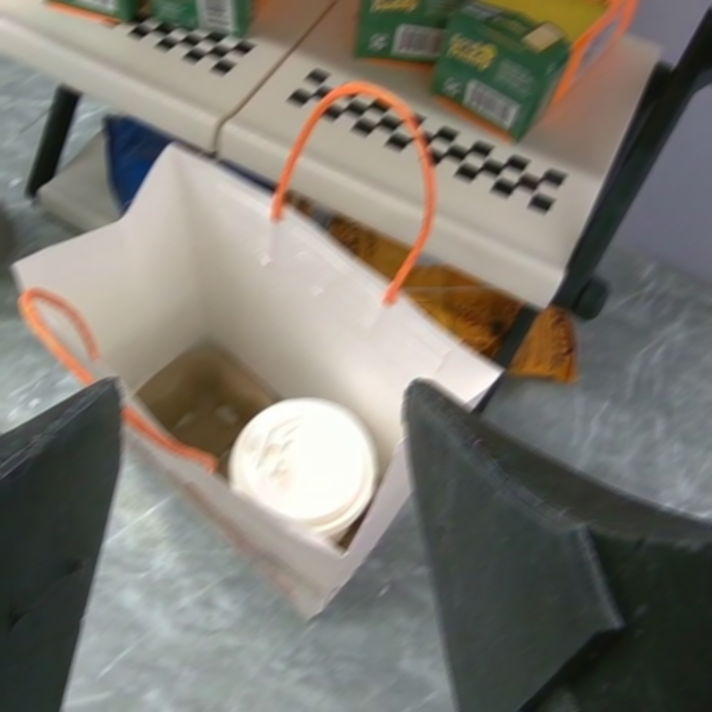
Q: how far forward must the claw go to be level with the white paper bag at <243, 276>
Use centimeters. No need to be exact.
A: Measured along the approach axis, the fingertips are short of the white paper bag at <243, 276> by 20 cm.
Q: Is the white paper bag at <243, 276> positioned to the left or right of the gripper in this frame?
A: The white paper bag at <243, 276> lies to the gripper's left.
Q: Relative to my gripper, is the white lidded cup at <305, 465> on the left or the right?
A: To line up with the white lidded cup at <305, 465>, the gripper must shift right.
